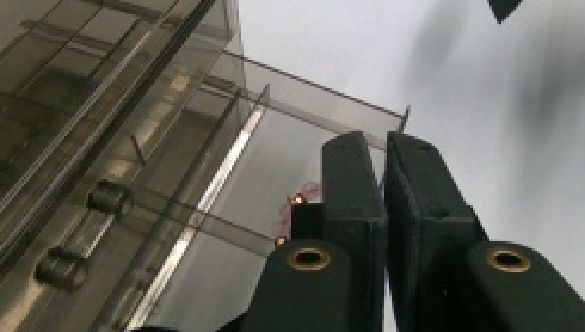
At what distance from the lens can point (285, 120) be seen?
302mm

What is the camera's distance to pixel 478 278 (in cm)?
6.7

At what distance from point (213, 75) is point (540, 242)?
0.595 ft

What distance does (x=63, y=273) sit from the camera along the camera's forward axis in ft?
0.498

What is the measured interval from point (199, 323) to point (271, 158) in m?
0.094

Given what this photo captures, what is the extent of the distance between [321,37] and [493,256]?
0.288 m

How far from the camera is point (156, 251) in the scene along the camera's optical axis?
0.750ft

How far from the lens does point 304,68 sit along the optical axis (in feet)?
1.069

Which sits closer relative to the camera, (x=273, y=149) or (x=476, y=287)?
(x=476, y=287)

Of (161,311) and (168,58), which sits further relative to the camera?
(161,311)

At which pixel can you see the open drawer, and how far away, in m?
[218, 204], 0.272 m

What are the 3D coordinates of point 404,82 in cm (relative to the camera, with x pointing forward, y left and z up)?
(31.8, -7.0, 5.2)

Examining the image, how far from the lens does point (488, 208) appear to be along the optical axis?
0.268 metres

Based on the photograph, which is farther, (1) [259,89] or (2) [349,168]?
(1) [259,89]

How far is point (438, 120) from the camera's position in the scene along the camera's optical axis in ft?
0.988

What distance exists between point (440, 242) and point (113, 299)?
6.33 inches

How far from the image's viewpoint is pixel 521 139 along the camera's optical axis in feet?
0.963

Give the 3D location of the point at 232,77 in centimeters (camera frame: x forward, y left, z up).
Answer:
(24.7, 2.8, 4.2)
